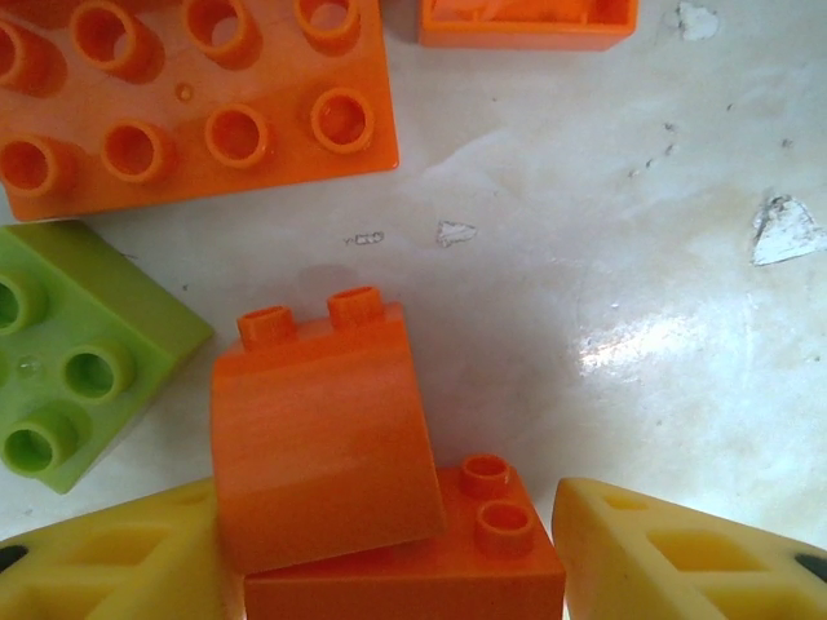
The width of the orange sloped brick located at (326, 474) is 0.031 meters.
The lime green lego located at (93, 336) lies at roughly 0.077 meters from the camera.
From the viewpoint of this photo, the orange sloped brick located at (326, 474) is 0.072 meters away.
Between the orange sloped brick located at (326, 474) and the lime green lego located at (93, 336), the distance is 0.042 meters.
